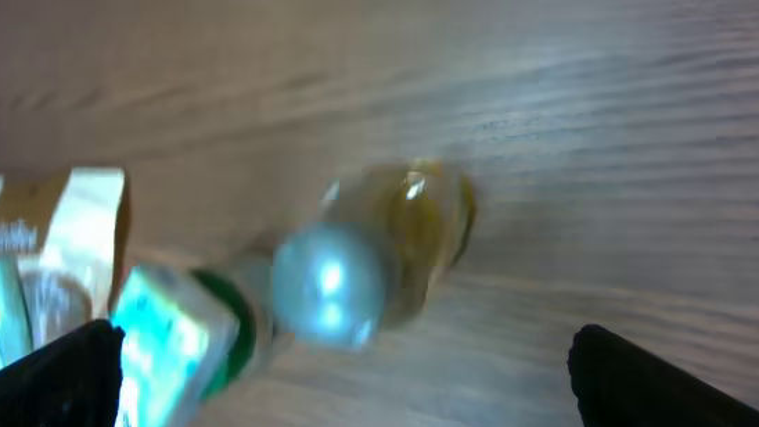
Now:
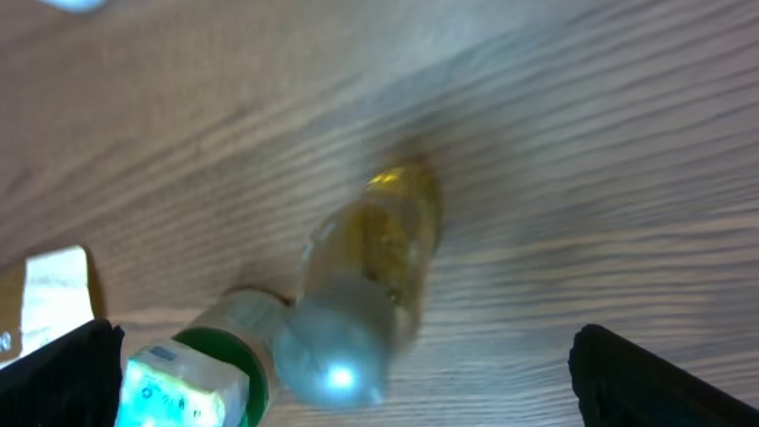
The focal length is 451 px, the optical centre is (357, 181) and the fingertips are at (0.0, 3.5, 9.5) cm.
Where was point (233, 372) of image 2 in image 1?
[226, 312]
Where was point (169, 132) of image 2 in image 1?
[232, 85]
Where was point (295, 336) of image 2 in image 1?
[296, 250]
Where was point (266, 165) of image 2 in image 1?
[314, 137]
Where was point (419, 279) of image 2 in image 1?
[433, 258]
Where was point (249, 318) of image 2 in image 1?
[255, 276]
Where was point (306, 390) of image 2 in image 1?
[295, 313]
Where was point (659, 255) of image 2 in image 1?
[694, 330]
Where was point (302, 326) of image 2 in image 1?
[306, 244]
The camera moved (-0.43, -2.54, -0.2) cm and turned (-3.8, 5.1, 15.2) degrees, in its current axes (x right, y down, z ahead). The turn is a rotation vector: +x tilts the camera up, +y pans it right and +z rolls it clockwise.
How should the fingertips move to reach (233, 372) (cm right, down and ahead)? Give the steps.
Match in image 1: (226, 312)
Lens distortion: small
Without the rotation = (226, 312) rotated by (3.8, -5.1, -15.2) degrees = (221, 319)
Disparity in y = 319 - 372 = -53 px
Pixels from centre = 319 - 181 = 138 px
Depth = (focal length * move down - pixels from centre * move ahead) / disparity = (451 * (-2.54) - 138 * (-0.2)) / (-53) = (-1145.54 - (-27.6)) / (-53) = -1117.94 / (-53) = 21.1 cm
Right of the camera = (x - centre x) * depth / focal length = (233 - 357) * 21.1 / 451 = -5.8 cm
Down from the camera = (y - centre y) * depth / focal length = (372 - 181) * 21.1 / 451 = 8.9 cm
From the fingertips = (right, down, depth) - fingertips = (-5.8, 8.9, 21.1) - (0.0, 3.5, 9.5) = (-5.8, 5.4, 11.6) cm
Would closing now pinch that exact spot? no
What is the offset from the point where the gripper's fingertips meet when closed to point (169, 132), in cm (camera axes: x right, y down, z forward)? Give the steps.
Match in image 1: (232, 85)
Lens distortion: small
Without the rotation = (232, 85) rotated by (3.8, -5.1, -15.2) degrees = (160, 94)
Disparity in y = 94 - 132 = -38 px
Pixels from centre = 94 - 181 = -87 px
Depth = (focal length * move down - pixels from centre * move ahead) / disparity = (451 * (-2.54) - (-87) * (-0.2)) / (-38) = (-1145.54 - 17.4) / (-38) = -1162.94 / (-38) = 30.6 cm
Right of the camera = (x - centre x) * depth / focal length = (169 - 357) * 30.6 / 451 = -12.8 cm
Down from the camera = (y - centre y) * depth / focal length = (132 - 181) * 30.6 / 451 = -3.3 cm
From the fingertips = (right, down, depth) - fingertips = (-12.8, -3.3, 30.6) - (0.0, 3.5, 9.5) = (-12.8, -6.8, 21.1) cm
Would closing now pinch that exact spot? no
